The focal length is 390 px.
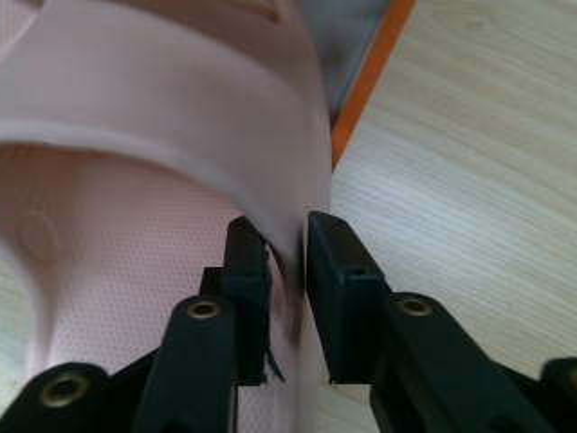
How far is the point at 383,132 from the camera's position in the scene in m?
0.195

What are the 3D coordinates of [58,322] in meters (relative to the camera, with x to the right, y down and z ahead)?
(-0.092, 0.043, 0.149)

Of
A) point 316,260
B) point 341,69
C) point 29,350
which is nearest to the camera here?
point 316,260

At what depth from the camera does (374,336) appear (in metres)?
0.078

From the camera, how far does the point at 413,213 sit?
185 millimetres

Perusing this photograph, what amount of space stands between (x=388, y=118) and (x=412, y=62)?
0.122ft

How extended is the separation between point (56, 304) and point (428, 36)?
0.224 m

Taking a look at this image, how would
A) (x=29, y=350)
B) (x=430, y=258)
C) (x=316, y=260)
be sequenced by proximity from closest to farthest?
(x=316, y=260) → (x=29, y=350) → (x=430, y=258)

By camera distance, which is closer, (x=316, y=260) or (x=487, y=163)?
(x=316, y=260)

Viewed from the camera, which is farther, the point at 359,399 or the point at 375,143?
the point at 375,143

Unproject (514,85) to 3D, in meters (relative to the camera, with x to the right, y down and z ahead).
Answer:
(0.116, -0.067, 0.212)

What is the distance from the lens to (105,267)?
0.159 metres

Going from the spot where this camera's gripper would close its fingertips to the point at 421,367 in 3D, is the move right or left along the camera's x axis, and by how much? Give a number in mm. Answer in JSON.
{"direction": "right", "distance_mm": 21}

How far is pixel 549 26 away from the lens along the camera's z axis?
22.6 centimetres

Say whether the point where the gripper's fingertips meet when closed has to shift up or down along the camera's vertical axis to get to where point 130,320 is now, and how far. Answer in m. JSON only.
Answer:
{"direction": "down", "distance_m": 0.035}

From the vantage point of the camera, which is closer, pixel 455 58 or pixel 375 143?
pixel 375 143

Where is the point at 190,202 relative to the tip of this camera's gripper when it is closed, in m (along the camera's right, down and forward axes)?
(-0.042, -0.013, 0.060)

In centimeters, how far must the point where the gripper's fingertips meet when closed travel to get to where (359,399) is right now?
8.6

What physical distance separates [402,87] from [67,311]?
0.618 feet

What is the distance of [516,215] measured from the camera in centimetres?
19.0

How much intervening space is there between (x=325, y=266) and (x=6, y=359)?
0.144m

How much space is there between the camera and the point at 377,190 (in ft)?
0.610

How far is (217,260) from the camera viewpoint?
165 millimetres

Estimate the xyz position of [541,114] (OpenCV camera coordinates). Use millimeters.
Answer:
(127, -51, 208)

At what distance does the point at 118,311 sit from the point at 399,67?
0.180 meters

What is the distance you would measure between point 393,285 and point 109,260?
122 millimetres

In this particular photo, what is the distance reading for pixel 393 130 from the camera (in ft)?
0.644
